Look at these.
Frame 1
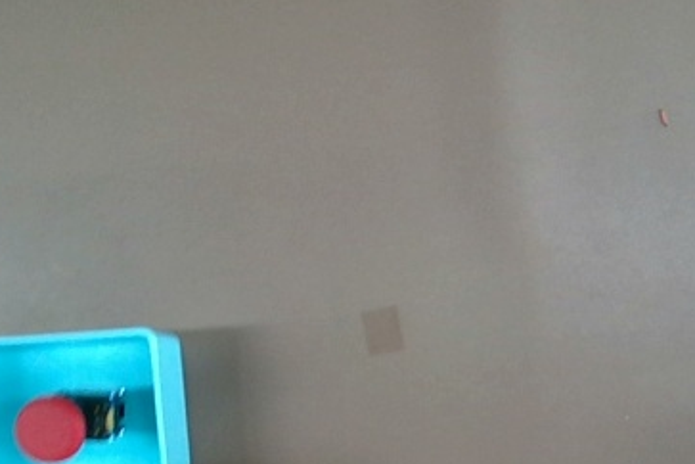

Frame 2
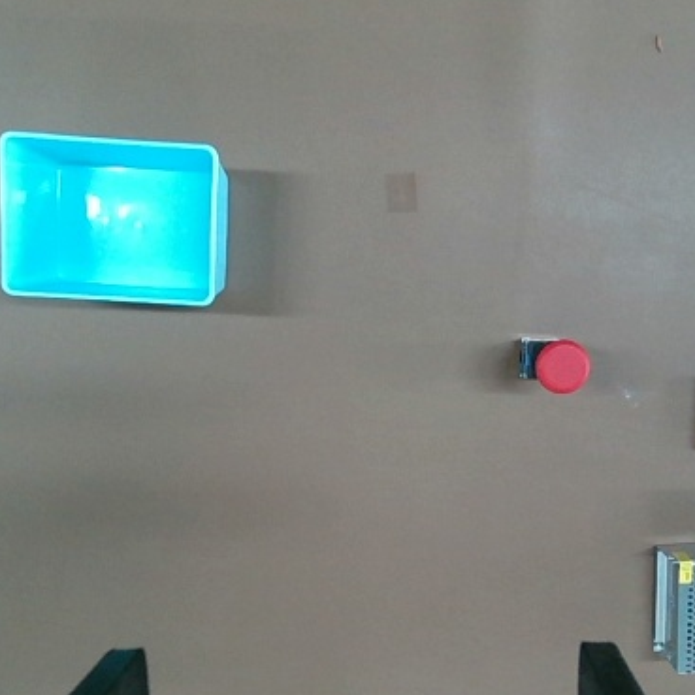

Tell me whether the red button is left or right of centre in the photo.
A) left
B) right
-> B) right
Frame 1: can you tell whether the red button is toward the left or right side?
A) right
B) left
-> B) left
